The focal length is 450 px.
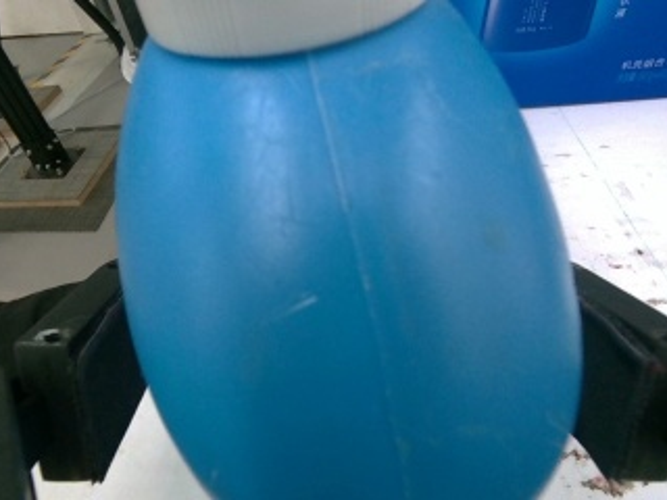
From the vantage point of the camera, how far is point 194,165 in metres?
0.043

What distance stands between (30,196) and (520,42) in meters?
1.529

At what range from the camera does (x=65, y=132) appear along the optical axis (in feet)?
5.403

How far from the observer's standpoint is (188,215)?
0.043 m

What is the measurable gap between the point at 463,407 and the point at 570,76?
34.5 centimetres

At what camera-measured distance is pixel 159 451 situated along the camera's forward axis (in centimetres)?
19.0

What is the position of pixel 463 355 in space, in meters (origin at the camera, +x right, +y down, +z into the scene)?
(0.013, 0.010, 0.046)

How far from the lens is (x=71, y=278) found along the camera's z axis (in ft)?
3.809

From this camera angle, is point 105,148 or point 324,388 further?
point 105,148

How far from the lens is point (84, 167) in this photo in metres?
1.456

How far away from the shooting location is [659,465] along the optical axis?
7.1 cm

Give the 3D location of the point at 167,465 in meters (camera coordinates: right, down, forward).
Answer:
(-0.070, 0.091, 0.185)

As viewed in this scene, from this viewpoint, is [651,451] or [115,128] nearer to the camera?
[651,451]

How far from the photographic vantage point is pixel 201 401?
46 mm

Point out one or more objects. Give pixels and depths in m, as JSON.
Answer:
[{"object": "bottle", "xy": [349, 271], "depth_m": 0.043}]

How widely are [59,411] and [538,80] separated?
354 mm

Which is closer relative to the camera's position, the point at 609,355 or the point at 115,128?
the point at 609,355
